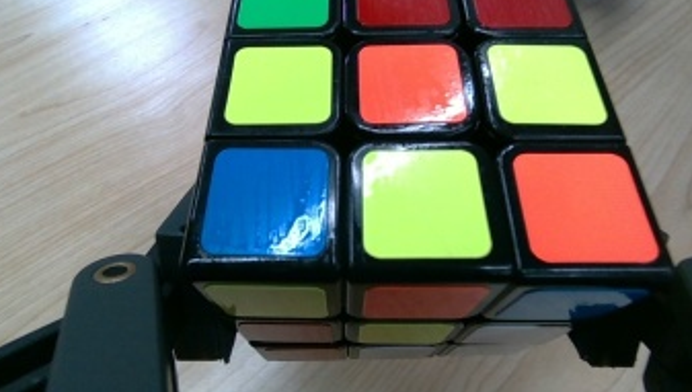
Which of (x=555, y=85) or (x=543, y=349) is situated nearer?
(x=555, y=85)

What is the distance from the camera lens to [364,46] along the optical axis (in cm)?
7.7

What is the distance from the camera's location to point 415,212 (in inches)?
2.46

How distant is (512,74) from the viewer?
2.90 inches

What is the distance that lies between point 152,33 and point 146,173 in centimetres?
9.3

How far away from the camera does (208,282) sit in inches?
2.38

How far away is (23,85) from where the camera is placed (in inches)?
8.28

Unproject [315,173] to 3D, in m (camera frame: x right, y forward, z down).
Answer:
(-0.005, 0.066, -0.003)

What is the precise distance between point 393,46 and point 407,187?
0.028m

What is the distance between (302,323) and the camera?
0.076m

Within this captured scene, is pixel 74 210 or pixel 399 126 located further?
pixel 74 210

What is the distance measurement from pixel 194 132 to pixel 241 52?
0.125m

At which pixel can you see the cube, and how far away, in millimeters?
(417, 130), 69 millimeters

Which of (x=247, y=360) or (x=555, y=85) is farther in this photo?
(x=247, y=360)

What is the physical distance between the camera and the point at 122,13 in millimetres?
239

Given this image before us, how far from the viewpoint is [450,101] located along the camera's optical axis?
71 mm

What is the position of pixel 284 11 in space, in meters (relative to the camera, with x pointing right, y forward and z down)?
(-0.011, 0.081, -0.034)

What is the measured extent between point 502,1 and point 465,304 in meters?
0.055
